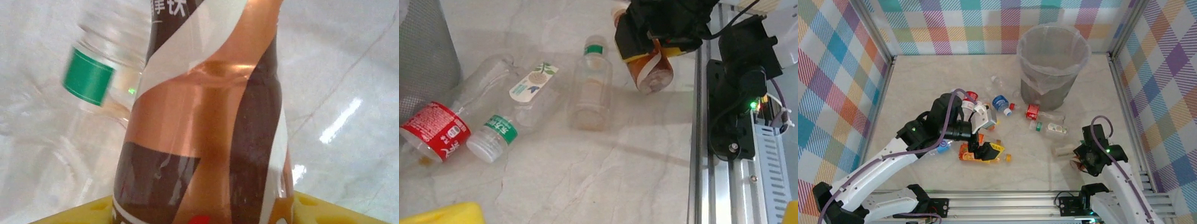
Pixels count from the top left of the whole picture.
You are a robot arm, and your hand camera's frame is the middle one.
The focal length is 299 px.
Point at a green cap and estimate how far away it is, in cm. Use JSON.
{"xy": [594, 48], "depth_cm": 47.2}
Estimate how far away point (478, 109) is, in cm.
38.9
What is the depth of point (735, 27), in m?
0.395
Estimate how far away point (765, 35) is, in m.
0.378
